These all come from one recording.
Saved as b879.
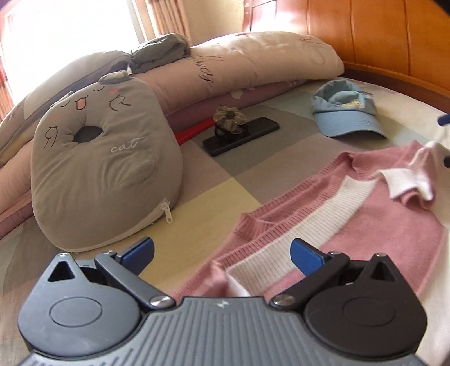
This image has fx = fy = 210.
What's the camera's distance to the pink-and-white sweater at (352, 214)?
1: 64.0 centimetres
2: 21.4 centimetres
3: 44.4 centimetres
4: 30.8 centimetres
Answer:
2: 21.4 centimetres
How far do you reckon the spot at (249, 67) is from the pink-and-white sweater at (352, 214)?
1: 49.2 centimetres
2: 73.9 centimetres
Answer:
1: 49.2 centimetres
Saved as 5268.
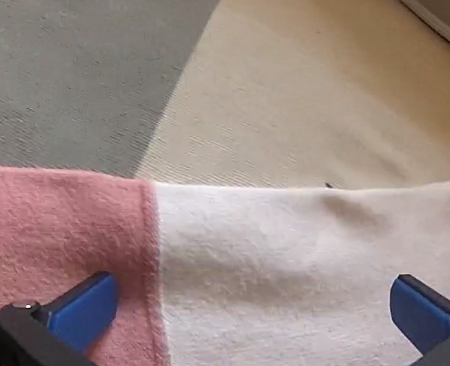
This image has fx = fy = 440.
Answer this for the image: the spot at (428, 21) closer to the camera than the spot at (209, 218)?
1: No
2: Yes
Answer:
1: No
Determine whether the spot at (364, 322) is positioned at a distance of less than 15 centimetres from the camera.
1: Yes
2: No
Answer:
2: No
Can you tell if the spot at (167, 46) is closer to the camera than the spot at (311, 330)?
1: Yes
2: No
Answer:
2: No
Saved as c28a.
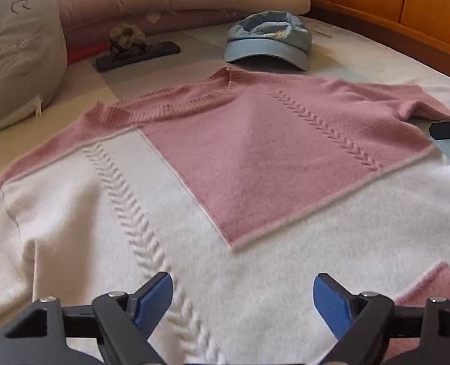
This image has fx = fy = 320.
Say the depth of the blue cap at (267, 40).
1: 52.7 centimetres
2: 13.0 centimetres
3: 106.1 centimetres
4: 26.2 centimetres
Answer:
1: 52.7 centimetres
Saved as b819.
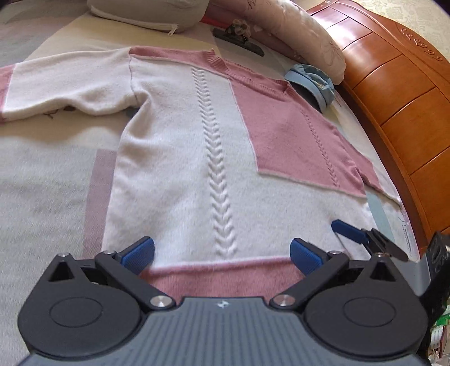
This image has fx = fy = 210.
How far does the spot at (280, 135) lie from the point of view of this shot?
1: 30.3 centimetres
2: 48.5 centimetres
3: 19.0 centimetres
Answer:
1: 30.3 centimetres
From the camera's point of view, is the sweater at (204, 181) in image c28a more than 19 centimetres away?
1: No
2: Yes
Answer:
2: Yes
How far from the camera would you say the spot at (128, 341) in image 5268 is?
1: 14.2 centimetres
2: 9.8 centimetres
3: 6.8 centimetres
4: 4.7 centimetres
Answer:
1: 14.2 centimetres
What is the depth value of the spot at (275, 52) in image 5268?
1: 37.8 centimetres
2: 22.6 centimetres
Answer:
2: 22.6 centimetres
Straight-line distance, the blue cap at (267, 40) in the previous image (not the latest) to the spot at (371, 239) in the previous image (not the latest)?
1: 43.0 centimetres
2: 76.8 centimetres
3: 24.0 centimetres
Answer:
1: 43.0 centimetres
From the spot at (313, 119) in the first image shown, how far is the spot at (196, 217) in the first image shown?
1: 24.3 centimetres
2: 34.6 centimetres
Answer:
2: 34.6 centimetres
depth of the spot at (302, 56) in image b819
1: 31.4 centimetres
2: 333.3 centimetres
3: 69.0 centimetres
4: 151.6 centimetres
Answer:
3: 69.0 centimetres
